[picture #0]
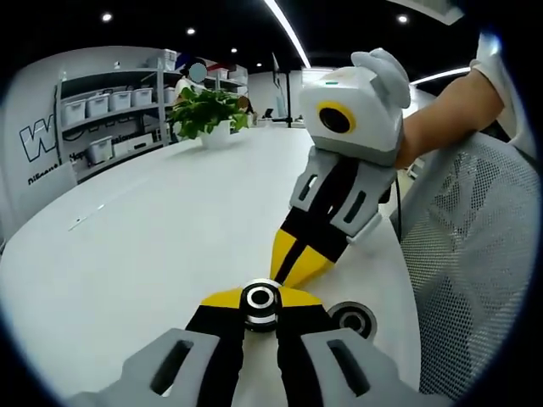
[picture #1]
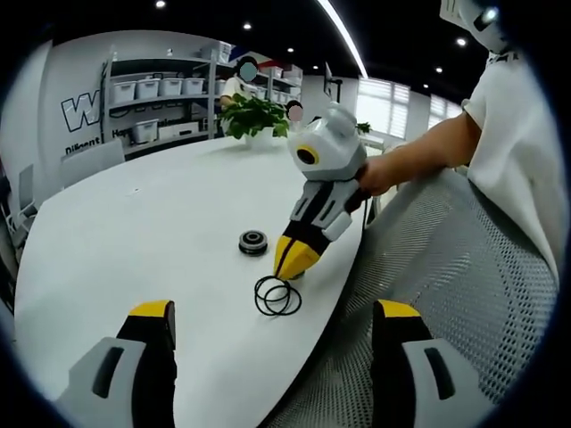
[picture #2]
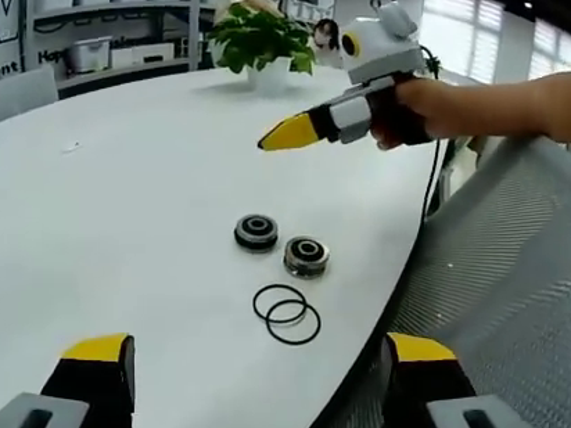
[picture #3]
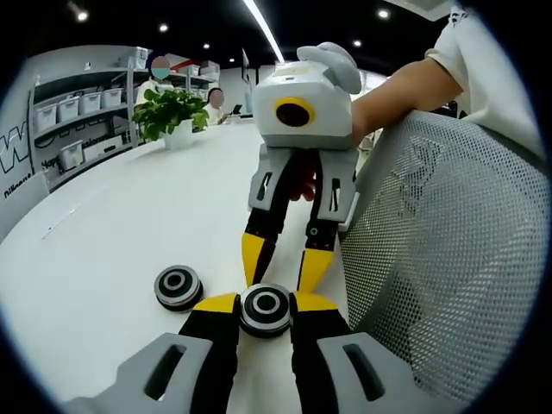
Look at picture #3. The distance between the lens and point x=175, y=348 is 4.7 centimetres.
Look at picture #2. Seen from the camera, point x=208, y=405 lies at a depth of 16.0 centimetres.
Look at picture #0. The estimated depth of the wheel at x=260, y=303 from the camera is 11.6 centimetres.
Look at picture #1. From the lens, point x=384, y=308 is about 8.6 centimetres away.
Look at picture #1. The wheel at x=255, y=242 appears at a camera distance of 27.2 centimetres.
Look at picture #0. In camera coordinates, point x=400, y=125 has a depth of 9.6 centimetres.
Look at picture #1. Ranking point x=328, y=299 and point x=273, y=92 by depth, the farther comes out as point x=273, y=92.
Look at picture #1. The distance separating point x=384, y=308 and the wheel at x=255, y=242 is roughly 21.0 centimetres.
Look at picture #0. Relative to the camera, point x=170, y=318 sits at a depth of 11.4 centimetres.
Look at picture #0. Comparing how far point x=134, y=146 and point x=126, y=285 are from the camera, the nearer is point x=126, y=285.
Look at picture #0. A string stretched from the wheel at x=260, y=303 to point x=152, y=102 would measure 287.4 centimetres.
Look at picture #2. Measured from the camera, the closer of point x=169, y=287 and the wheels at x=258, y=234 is point x=169, y=287.
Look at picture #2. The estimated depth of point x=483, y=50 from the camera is 381.1 centimetres.
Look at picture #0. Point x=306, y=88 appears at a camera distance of 10.0 centimetres.
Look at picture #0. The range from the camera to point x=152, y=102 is 185.9 centimetres.
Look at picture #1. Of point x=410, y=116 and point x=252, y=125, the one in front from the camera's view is point x=252, y=125.
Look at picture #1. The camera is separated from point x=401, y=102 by 381.9 centimetres.
